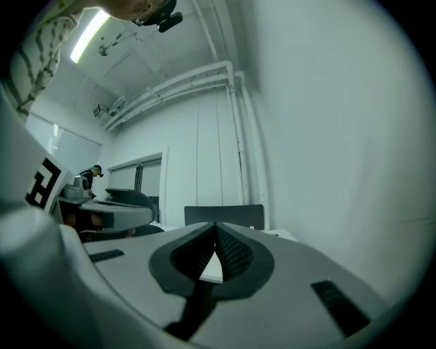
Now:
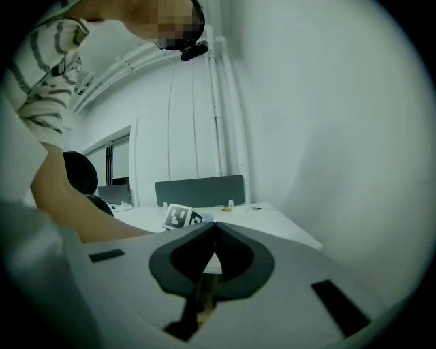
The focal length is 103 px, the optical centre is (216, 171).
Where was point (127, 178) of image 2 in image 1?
[156, 198]
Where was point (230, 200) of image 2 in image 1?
[251, 227]
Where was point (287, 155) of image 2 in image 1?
[302, 188]
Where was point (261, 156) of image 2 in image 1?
[279, 186]
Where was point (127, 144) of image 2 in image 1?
[157, 168]
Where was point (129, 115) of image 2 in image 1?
[160, 142]
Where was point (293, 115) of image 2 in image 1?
[307, 155]
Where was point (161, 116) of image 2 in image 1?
[190, 147]
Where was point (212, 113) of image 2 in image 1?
[236, 147]
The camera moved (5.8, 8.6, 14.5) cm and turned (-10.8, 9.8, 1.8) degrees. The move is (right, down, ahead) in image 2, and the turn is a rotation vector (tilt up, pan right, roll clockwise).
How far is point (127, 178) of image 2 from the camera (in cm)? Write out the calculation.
Same point in image 1: (156, 198)
Lens distortion: too large to triangulate
Depth ≈ 120.3 cm
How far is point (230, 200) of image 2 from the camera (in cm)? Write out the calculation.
Same point in image 1: (251, 227)
Lens distortion: too large to triangulate
Depth ≈ 79.3 cm
